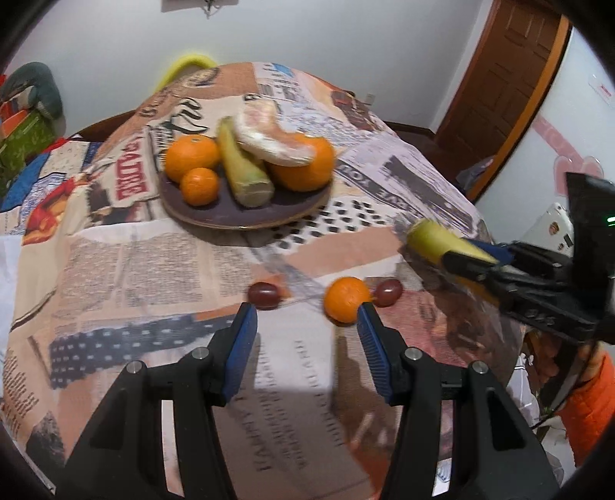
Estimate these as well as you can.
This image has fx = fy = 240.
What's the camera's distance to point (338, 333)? I'd estimate 6.4 in.
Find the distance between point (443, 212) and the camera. Depth: 12.1 in.
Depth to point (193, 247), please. It's 7.3 in away.
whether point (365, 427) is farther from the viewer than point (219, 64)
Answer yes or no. No.
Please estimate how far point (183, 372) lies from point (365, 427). About 4.8 in, straight-line.
